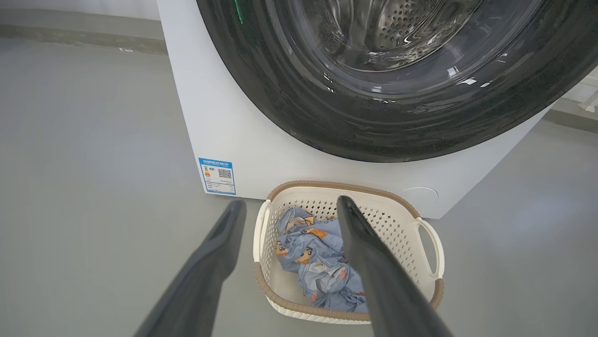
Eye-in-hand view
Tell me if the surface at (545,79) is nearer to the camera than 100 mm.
Nope

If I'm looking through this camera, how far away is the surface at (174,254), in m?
0.433

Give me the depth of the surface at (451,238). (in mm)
535

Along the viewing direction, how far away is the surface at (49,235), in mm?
420

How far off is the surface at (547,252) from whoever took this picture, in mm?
544

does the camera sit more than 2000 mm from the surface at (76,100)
Nope

